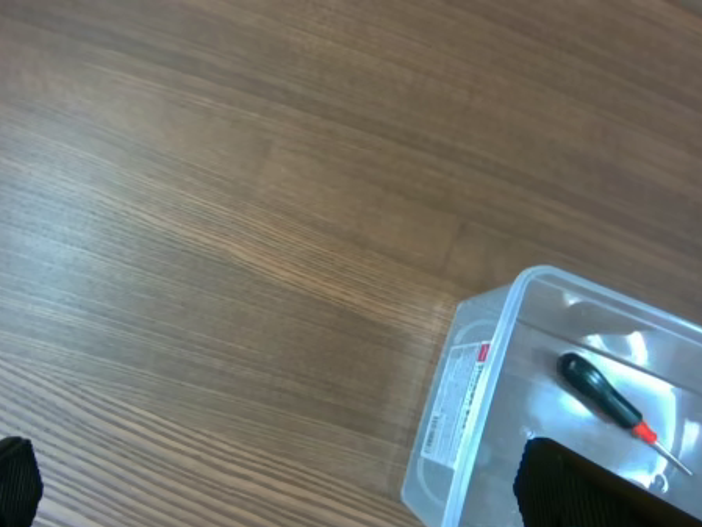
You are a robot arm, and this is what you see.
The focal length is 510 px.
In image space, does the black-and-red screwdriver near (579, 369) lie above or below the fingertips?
The black-and-red screwdriver near (579, 369) appears above the fingertips in the photo.

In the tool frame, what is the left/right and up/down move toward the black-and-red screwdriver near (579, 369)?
It's 23 cm to the right and 16 cm down.

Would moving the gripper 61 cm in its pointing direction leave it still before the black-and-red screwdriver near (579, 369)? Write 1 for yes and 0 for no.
0

